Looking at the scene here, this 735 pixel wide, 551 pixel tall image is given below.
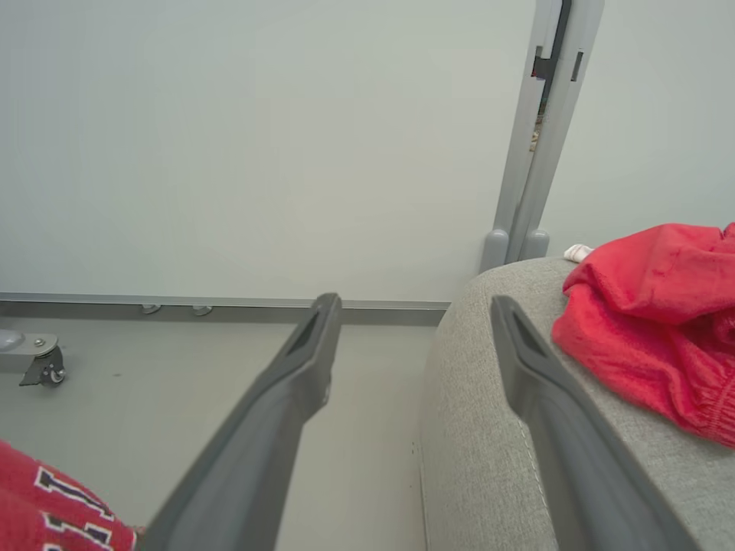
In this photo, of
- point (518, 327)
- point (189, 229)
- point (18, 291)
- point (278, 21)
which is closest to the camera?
point (518, 327)

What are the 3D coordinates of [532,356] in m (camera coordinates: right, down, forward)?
(0.037, 0.018, 0.078)

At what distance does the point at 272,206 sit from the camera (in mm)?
621

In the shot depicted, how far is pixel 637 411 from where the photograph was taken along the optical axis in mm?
189

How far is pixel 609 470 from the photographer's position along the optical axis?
5.3 centimetres

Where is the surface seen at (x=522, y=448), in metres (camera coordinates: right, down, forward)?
(0.092, 0.103, 0.206)

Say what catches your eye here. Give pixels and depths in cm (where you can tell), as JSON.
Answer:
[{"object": "shorts", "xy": [693, 321]}, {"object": "seat", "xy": [464, 428], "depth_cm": 25.8}]

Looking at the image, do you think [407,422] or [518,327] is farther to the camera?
[407,422]

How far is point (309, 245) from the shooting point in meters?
0.655

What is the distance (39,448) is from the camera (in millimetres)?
567

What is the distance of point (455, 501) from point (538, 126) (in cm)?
50.6

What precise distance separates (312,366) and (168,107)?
59.3 cm

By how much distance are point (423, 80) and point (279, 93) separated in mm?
196

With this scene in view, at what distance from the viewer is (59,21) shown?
501 millimetres

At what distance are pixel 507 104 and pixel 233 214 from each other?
450mm

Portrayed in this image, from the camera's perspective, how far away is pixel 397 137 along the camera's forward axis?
551 millimetres

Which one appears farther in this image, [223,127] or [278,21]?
[223,127]

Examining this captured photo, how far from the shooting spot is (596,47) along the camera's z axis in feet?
1.518
